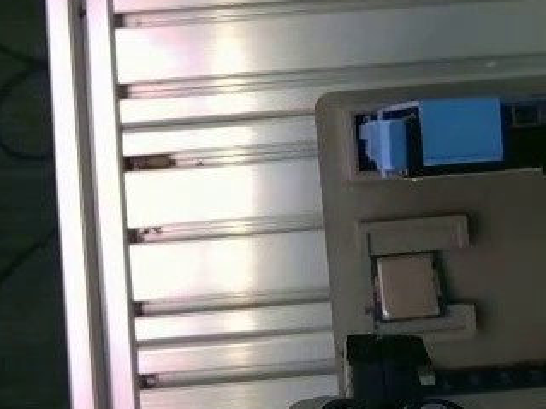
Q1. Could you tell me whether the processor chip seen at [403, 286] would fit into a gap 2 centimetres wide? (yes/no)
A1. no

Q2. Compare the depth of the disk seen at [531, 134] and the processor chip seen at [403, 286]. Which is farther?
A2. the processor chip

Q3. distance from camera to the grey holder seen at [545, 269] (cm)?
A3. 37.0 centimetres

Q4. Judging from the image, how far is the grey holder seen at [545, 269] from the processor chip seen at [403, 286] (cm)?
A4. 8.0 centimetres

